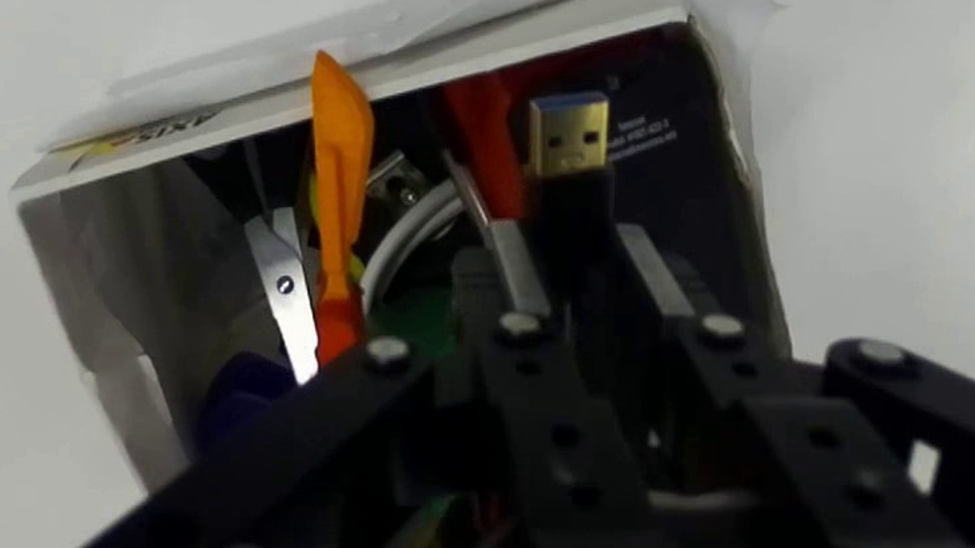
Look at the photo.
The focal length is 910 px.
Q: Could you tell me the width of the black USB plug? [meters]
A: Roughly 0.014 m
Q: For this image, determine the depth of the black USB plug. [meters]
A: Roughly 0.158 m
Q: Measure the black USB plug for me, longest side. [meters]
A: Roughly 0.035 m
